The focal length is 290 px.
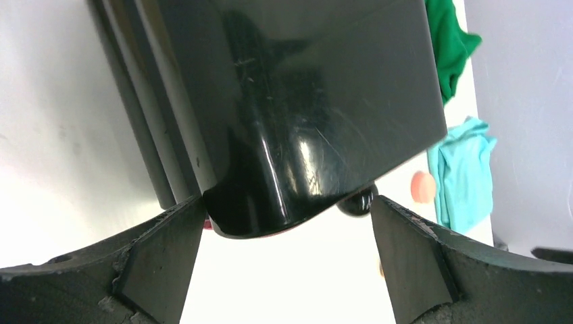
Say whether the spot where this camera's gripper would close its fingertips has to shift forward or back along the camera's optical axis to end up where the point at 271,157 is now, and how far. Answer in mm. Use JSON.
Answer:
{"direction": "back", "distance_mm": 24}

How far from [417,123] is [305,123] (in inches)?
3.07

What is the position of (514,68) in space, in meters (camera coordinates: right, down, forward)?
(0.514, -0.218, 0.665)

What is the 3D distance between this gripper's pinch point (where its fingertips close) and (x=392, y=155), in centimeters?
6.4

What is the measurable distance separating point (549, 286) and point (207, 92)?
117mm

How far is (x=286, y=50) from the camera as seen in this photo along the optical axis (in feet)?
0.42

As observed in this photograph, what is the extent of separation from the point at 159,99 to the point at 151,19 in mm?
37

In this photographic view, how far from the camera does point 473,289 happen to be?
0.220 ft

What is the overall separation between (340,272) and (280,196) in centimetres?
31.6

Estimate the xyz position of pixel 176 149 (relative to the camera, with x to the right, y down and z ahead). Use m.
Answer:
(-0.059, -0.007, 0.151)

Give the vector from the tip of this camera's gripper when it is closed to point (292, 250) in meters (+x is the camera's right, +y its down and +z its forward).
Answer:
(0.003, 0.087, 0.205)

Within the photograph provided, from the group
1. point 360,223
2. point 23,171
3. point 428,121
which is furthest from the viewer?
point 360,223

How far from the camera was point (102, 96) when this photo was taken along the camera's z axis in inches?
9.44

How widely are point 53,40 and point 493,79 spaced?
0.83m

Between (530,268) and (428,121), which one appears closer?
(530,268)

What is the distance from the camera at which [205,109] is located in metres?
0.12

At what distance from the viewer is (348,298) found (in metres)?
0.41

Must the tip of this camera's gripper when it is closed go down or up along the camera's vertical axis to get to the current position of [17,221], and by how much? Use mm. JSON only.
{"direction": "down", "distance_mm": 24}

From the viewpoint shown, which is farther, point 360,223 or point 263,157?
point 360,223

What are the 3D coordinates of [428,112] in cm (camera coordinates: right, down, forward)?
(8.3, -3.1, 17.6)

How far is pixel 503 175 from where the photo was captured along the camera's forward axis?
738mm

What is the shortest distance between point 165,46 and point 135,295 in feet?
0.31

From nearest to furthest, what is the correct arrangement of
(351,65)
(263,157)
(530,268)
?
(530,268) → (263,157) → (351,65)

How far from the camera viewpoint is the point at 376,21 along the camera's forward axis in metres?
0.15

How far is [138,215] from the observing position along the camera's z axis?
0.26m

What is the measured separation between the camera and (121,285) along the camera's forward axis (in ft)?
0.24

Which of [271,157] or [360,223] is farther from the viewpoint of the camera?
[360,223]
